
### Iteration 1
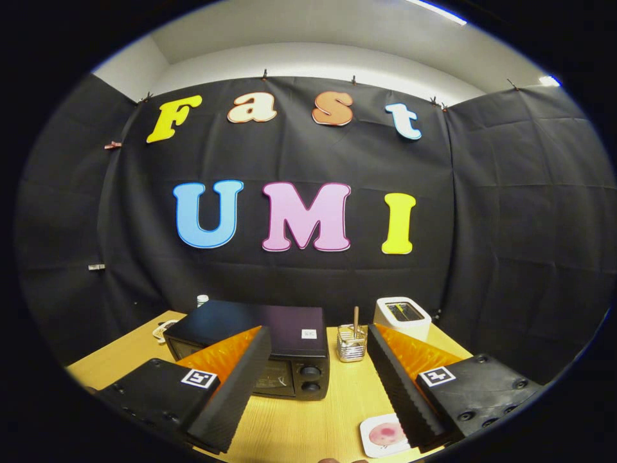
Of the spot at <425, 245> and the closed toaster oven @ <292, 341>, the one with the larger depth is the spot at <425, 245>.
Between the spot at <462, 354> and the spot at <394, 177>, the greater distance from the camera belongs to the spot at <394, 177>.
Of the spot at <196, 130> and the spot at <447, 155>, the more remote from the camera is the spot at <447, 155>.

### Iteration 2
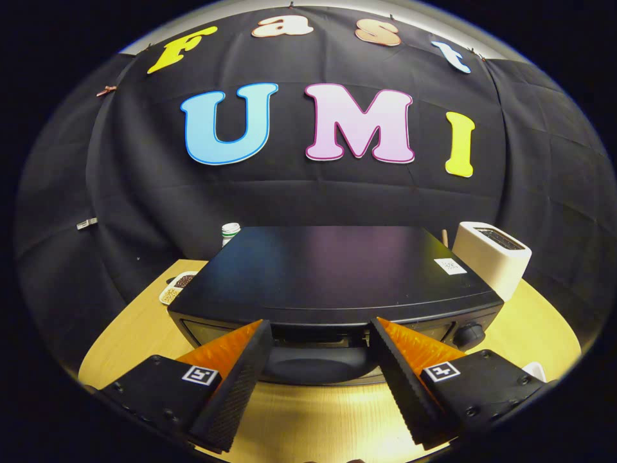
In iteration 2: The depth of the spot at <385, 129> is 58.7cm.
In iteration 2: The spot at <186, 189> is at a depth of 61.6cm.

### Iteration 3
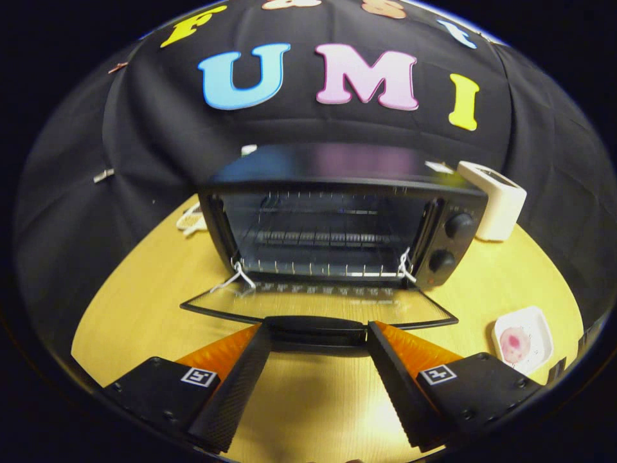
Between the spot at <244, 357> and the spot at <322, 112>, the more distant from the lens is the spot at <322, 112>.
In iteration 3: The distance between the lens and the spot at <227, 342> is 10.6cm.
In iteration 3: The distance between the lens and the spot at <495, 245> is 35.3cm.
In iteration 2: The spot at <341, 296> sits 17.3cm from the camera.
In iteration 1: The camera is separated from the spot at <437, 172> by 93.5cm.
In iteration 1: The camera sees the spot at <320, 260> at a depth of 87.9cm.
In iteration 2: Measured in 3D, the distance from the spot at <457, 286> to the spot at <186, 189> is 75.5cm.
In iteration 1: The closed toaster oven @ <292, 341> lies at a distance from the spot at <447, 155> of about 126.2cm.
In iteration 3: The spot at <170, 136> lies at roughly 59.0cm from the camera.
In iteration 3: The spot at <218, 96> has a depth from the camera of 53.0cm.
